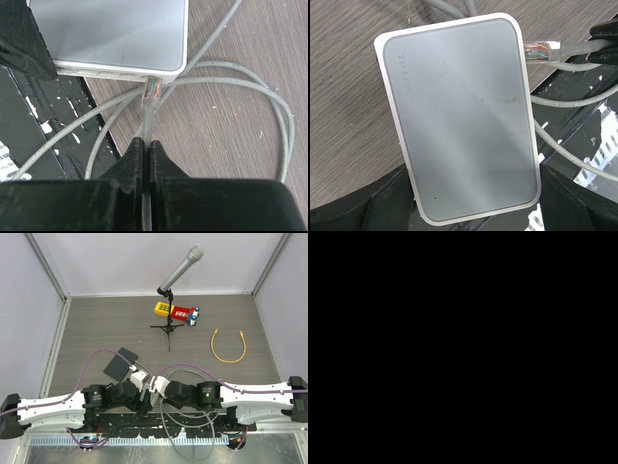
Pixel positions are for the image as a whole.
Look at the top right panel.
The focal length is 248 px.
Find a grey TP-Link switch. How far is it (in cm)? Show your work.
Pixel: (460, 114)
Opposite edges: (444, 22), (484, 217)
Apparent size = √((484 − 444)² + (217 − 22)²) = 199 px
Real size ≈ 10.2 cm
Depth = focal length × real size ÷ apparent size = 248 × 10.2 ÷ 199 = 12.7 cm
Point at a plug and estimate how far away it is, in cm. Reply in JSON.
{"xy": [538, 50], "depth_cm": 12.6}
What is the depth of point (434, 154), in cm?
12.6
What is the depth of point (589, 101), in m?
0.265
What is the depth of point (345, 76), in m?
0.187
